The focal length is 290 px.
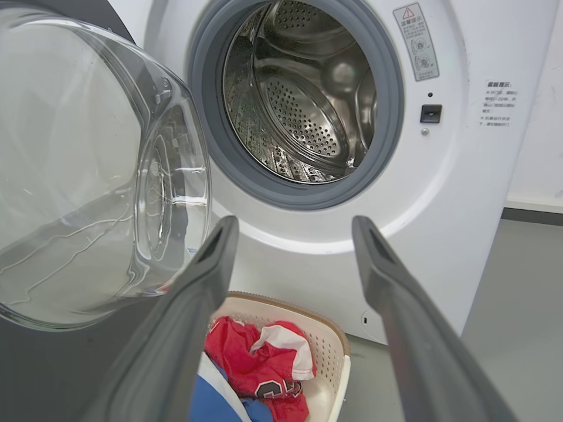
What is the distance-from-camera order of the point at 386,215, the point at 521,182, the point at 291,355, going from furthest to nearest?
the point at 521,182 > the point at 291,355 > the point at 386,215

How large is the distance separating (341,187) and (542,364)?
0.544m

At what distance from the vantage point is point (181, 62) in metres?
0.461

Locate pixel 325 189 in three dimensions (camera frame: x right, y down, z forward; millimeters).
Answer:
(74, -37, 483)

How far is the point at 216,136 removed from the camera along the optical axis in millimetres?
522

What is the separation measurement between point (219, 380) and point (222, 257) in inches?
17.77

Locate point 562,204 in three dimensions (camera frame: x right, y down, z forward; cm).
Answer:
(85.3, -1.8, 82.3)

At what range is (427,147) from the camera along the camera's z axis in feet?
1.205

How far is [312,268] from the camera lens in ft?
1.792

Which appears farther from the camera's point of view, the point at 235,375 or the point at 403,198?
the point at 235,375

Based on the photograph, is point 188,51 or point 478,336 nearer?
point 188,51

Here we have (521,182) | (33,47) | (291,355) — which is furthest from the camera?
(521,182)

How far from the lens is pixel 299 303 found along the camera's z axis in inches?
24.39

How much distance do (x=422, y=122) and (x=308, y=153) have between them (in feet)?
1.728

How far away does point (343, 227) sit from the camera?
1.602ft

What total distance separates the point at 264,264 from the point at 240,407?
25.0 centimetres

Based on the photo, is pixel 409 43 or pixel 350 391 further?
pixel 350 391

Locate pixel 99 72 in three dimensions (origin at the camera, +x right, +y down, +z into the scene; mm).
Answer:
(-174, -132, 273)

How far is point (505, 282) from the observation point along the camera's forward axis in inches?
28.09

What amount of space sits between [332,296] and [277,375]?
6.78 inches

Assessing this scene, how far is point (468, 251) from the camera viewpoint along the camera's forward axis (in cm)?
39.8

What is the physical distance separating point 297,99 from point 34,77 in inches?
25.80

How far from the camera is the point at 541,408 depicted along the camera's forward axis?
18.54 inches
